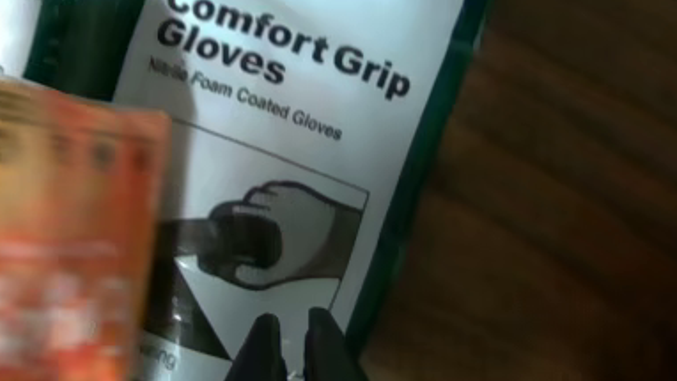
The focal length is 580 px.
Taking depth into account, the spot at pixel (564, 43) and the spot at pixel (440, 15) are 1 in apart.
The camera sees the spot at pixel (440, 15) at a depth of 5 in.
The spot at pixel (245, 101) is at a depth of 4 in.
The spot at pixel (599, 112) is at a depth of 5 in.
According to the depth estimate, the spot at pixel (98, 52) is 4 in from the camera.
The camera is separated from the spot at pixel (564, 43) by 5 in.
